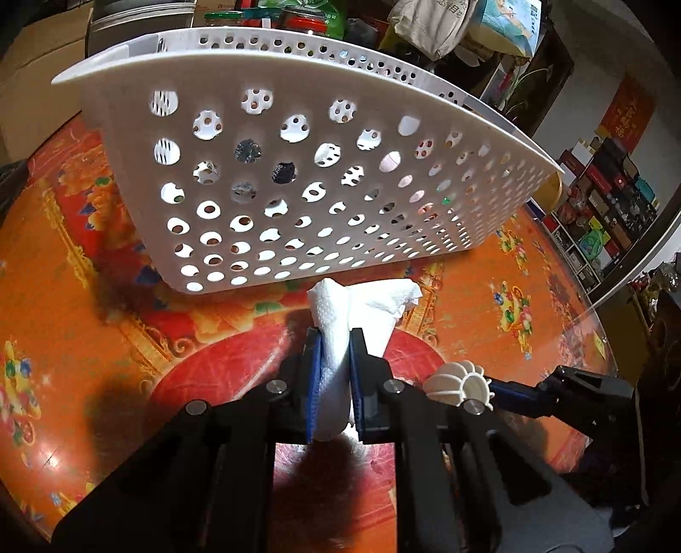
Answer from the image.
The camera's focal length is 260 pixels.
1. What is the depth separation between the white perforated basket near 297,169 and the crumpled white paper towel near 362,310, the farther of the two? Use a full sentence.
The range offset of the crumpled white paper towel near 362,310 beyond the white perforated basket near 297,169 is 5.8 centimeters.
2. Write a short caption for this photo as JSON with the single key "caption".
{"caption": "A black gripper holds white tissue in front of a perforated basket on an orange patterned table"}
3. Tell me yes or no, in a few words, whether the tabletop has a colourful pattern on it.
Yes, it does.
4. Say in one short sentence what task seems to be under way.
A gripper is handling a piece of white tissue on a table.
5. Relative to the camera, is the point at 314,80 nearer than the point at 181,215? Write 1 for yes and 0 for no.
1
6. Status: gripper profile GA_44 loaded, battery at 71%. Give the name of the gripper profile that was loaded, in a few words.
GA_44
